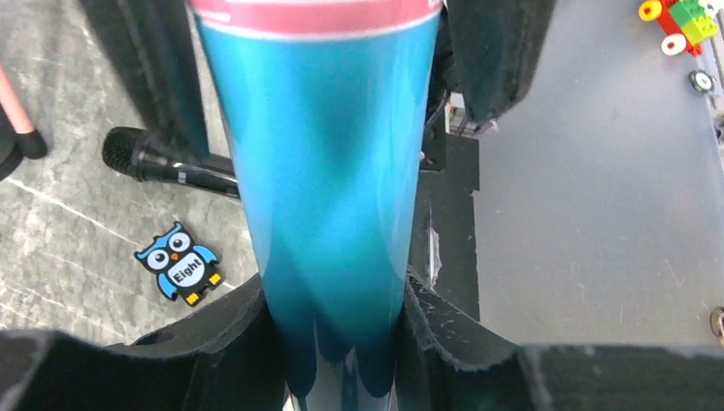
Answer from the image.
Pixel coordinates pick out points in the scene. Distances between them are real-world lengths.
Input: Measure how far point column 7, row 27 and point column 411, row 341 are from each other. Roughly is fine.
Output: approx 54cm
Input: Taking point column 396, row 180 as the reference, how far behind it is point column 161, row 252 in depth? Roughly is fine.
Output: Roughly 30cm.
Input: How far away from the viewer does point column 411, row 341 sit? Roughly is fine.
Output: Somewhere near 8cm.
